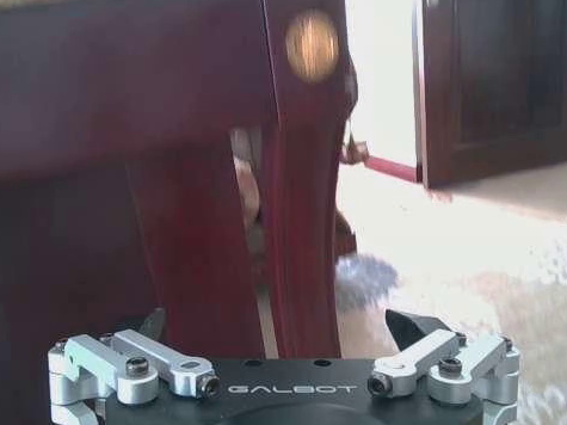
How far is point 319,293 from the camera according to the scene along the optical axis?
1.663 feet

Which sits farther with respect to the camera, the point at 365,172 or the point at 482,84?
the point at 365,172

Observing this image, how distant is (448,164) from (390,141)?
1.067 ft

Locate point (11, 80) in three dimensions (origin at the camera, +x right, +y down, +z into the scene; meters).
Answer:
(-0.170, -0.083, 0.279)

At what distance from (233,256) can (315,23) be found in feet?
1.907

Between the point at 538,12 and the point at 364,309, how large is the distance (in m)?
1.498

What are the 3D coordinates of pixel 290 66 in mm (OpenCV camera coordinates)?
(5, -109, 349)

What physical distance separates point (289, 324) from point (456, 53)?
1.736 meters

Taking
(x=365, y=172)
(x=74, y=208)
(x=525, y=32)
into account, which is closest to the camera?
(x=74, y=208)

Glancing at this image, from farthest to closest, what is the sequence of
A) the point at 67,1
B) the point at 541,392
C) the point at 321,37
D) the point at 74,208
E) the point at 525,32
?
the point at 525,32, the point at 541,392, the point at 74,208, the point at 321,37, the point at 67,1

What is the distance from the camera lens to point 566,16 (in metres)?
1.968

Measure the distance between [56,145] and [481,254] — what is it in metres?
1.435

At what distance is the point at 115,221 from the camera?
771mm

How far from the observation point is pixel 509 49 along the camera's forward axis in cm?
195.9

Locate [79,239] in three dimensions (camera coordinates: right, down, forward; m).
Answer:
(-0.340, 0.045, 0.754)

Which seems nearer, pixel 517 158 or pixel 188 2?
pixel 188 2

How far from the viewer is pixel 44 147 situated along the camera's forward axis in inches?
11.76

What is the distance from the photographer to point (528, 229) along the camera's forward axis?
63.81 inches

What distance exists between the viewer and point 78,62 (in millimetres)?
292

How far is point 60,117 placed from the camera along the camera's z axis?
29.7 centimetres

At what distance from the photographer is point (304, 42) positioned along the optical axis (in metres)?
0.348

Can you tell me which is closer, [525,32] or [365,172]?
[525,32]

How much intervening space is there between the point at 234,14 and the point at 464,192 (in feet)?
6.062
